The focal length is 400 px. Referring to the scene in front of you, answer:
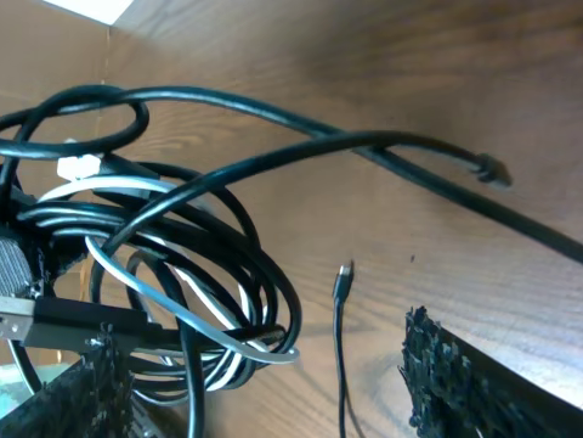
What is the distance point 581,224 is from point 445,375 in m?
0.185

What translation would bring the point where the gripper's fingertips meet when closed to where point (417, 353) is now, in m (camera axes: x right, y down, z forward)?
(0.037, -0.005, -0.006)

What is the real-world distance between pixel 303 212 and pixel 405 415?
0.958ft

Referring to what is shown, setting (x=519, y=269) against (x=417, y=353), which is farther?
(x=519, y=269)

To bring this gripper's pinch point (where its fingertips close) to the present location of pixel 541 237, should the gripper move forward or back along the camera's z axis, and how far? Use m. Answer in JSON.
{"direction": "forward", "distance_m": 0.133}

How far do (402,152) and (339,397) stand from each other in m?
0.201

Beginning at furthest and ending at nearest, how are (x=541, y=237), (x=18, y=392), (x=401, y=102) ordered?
(x=18, y=392) → (x=401, y=102) → (x=541, y=237)

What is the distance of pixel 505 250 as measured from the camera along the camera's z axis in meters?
0.245

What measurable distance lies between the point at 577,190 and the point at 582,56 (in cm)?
7.1

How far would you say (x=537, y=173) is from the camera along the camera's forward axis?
0.774 ft

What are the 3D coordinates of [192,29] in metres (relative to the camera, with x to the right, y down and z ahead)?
(-0.148, -0.282, 0.571)

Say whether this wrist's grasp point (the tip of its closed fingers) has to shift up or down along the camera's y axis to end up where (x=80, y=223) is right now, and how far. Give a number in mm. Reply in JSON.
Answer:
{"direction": "up", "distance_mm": 33}

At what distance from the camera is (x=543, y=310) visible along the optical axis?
22.9 cm

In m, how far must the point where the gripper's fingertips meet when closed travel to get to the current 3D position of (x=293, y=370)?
0.293

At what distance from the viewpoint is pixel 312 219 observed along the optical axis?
36.2 cm

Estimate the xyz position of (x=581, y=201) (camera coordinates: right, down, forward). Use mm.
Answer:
(150, -9, 220)

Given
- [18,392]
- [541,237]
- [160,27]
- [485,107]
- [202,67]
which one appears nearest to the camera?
[541,237]

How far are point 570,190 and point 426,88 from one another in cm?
11.3

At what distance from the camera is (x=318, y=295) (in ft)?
1.152

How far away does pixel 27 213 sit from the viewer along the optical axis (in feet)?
0.431

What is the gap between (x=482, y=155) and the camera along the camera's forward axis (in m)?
0.252

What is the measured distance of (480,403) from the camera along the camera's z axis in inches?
2.73

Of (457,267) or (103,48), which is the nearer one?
(457,267)

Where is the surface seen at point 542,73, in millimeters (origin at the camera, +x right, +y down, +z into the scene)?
(141, -82, 237)

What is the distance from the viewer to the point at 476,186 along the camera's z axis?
0.852 ft

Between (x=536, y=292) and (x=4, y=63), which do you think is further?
(x=4, y=63)

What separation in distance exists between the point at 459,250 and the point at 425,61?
135mm
